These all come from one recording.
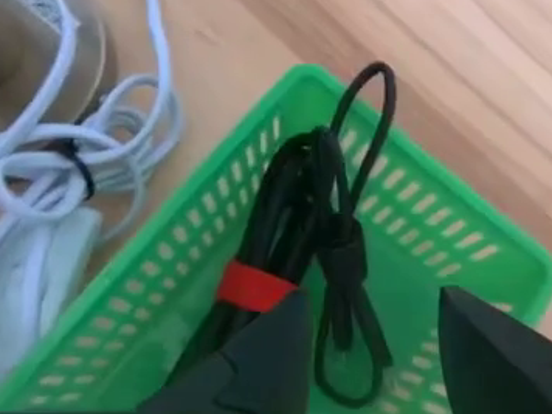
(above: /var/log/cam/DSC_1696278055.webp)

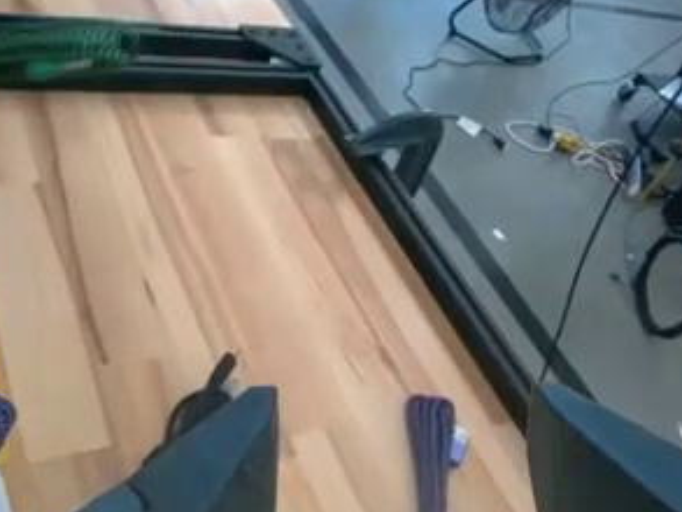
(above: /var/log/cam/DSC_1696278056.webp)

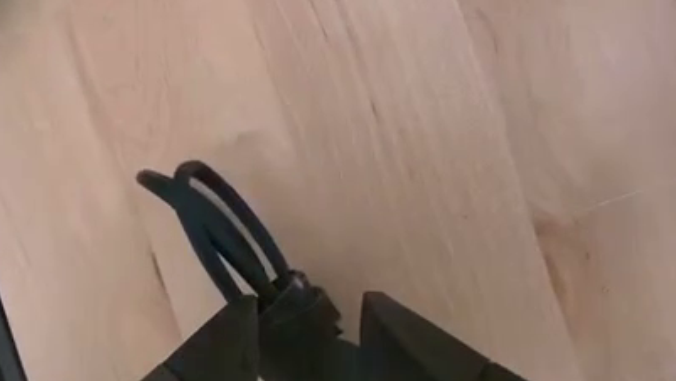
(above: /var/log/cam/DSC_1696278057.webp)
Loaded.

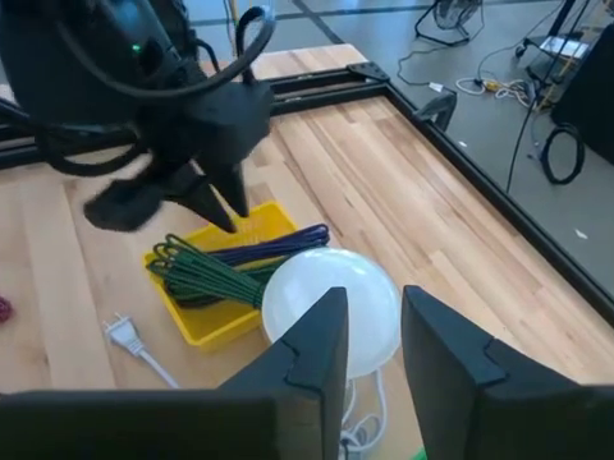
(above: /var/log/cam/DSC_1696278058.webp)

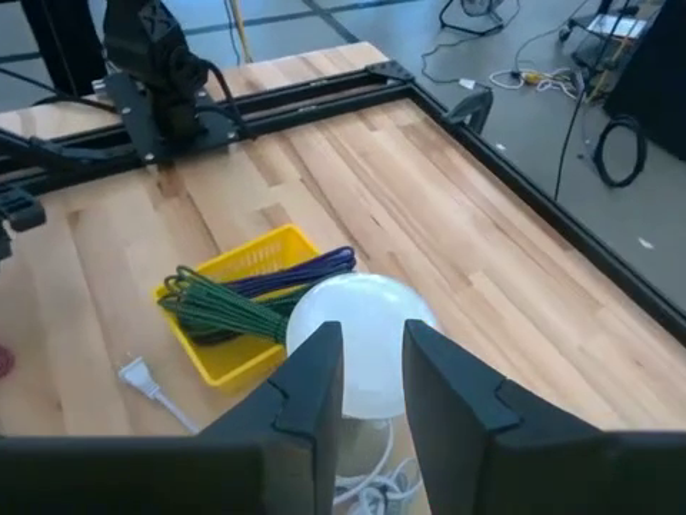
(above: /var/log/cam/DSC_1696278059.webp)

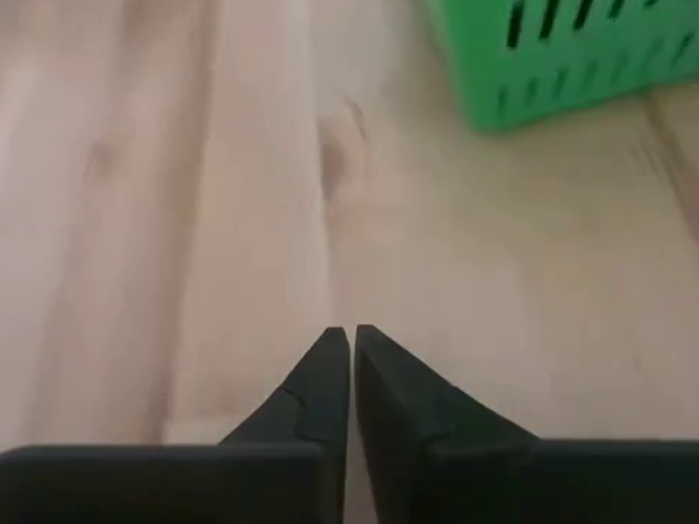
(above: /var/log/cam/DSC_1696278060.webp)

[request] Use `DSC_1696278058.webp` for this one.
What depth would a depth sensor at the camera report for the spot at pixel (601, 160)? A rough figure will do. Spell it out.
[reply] two thousand two hundred forty-seven millimetres
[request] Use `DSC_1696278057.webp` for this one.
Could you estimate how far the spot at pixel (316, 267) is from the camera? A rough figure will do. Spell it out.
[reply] one hundred thirty-five millimetres
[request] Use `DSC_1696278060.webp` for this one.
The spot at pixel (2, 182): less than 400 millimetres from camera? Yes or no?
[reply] yes
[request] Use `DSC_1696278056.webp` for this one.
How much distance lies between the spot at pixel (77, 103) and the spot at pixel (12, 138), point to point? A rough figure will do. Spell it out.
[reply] sixty-eight millimetres
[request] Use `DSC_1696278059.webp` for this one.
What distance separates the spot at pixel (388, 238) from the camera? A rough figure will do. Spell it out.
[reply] five hundred fifty-two millimetres
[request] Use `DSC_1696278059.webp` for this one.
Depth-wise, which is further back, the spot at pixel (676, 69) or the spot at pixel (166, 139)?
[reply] the spot at pixel (676, 69)
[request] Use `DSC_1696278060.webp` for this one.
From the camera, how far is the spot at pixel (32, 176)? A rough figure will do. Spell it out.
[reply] one hundred eighty-one millimetres
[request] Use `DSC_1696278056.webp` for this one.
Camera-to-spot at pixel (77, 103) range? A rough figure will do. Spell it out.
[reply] five hundred eighty millimetres
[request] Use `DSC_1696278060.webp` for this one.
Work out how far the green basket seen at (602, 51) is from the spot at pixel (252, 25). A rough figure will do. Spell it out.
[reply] one hundred thirty-nine millimetres
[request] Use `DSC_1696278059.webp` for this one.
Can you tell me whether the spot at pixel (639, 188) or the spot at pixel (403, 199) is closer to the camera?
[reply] the spot at pixel (403, 199)
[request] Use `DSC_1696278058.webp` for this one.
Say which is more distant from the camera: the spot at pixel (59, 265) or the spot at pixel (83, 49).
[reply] the spot at pixel (59, 265)
